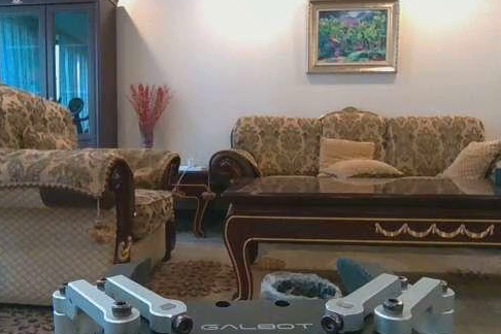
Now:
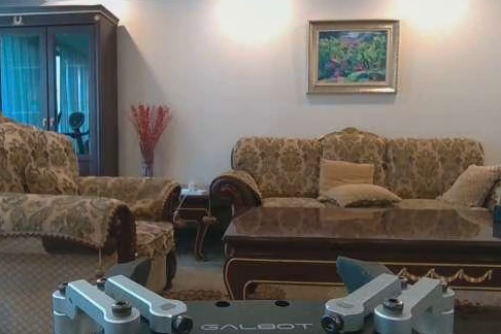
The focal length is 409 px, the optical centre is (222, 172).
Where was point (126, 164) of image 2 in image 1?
[125, 144]
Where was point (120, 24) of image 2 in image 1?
[119, 4]
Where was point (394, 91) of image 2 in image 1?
[394, 70]
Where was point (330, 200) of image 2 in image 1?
[330, 176]
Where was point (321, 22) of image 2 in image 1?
[321, 1]
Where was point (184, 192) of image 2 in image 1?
[183, 168]
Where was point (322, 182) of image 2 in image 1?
[322, 160]
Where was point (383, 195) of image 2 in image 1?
[384, 169]
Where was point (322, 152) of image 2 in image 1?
[322, 130]
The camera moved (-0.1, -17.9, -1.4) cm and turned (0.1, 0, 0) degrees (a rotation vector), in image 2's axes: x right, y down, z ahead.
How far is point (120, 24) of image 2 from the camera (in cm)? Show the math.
Match in image 1: (119, 4)
Lens distortion: small
Without the rotation = (119, 4) rotated by (-0.1, 0, 0) degrees = (119, 5)
Disparity in y = 5 - 24 = -19 px
Pixels from centre = 5 - 172 = -167 px
Depth = (focal length * move down - pixels from centre * move ahead) / disparity = (409 * (-17.9) - (-167) * (-1.4)) / (-19) = (-7321.1 - 233.8) / (-19) = -7554.9 / (-19) = 397.6 cm
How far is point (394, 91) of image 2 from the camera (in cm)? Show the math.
Match in image 1: (394, 70)
Lens distortion: small
Without the rotation = (394, 70) rotated by (-0.1, 0, 0) degrees = (394, 71)
Disparity in y = 71 - 91 = -20 px
Pixels from centre = 71 - 172 = -101 px
Depth = (focal length * move down - pixels from centre * move ahead) / disparity = (409 * (-17.9) - (-101) * (-1.4)) / (-20) = (-7321.1 - 141.4) / (-20) = -7462.5 / (-20) = 373.1 cm
